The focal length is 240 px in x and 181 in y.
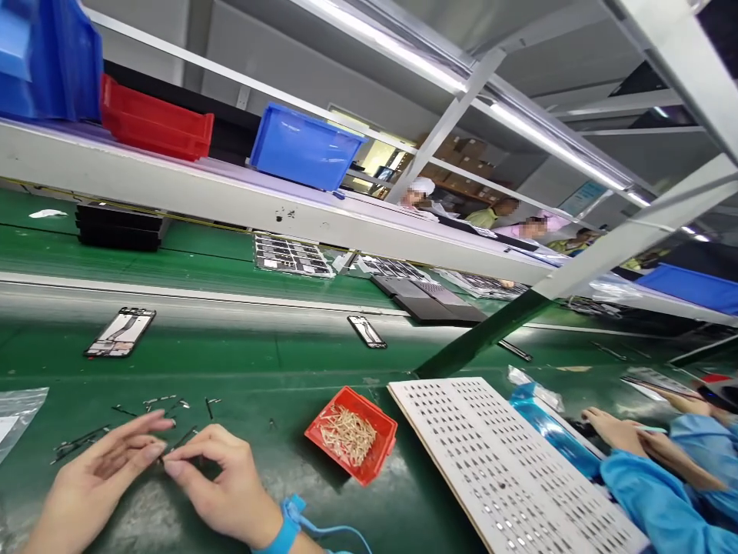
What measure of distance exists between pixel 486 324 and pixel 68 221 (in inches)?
53.38

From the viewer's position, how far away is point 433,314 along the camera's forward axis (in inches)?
46.64

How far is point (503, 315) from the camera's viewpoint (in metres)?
0.616

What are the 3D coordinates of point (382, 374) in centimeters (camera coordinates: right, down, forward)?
(3.2, 34.6, 68.0)

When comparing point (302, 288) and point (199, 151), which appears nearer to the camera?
point (199, 151)

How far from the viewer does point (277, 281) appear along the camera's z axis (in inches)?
33.29

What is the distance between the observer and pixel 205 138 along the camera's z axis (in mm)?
244

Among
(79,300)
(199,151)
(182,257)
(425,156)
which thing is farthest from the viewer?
(425,156)

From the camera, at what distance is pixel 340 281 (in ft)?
3.786

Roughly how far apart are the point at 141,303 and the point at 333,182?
62.2cm

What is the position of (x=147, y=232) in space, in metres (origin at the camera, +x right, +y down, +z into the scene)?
(-0.732, -0.201, 0.643)

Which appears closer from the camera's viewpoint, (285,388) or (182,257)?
(285,388)

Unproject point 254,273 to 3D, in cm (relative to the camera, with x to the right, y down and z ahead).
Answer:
(-42.5, -1.7, 82.9)

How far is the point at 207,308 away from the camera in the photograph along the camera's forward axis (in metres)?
0.586

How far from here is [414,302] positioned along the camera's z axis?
1.215 m

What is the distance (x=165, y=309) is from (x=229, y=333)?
191mm

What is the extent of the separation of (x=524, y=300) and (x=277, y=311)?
608mm

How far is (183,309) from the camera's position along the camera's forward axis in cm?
53.9

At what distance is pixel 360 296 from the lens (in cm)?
109.7

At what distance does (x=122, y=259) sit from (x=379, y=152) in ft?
10.364

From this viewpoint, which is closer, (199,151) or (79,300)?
(199,151)

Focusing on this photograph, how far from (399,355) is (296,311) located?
364 mm

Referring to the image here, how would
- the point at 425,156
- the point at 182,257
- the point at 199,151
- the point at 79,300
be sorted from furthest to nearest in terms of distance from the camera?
the point at 425,156 > the point at 182,257 > the point at 79,300 > the point at 199,151
